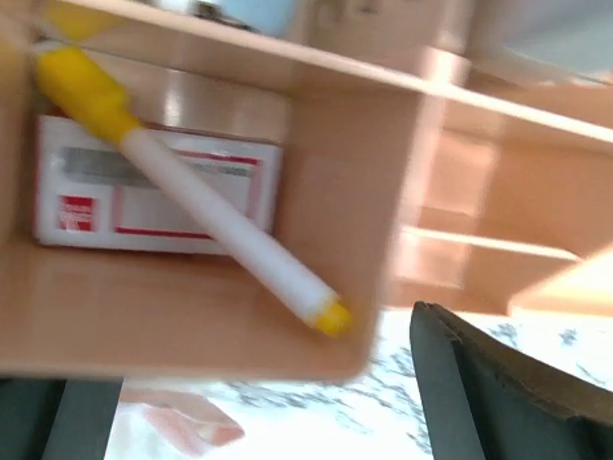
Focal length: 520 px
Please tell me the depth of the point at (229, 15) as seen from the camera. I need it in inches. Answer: Approximately 6.4in
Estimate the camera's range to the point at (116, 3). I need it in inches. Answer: Approximately 3.1in
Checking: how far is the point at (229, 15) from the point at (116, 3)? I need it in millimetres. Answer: Approximately 88mm
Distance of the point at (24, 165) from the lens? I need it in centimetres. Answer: Approximately 14.4cm
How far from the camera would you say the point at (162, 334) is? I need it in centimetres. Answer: Approximately 10.9cm
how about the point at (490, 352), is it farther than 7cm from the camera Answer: Yep
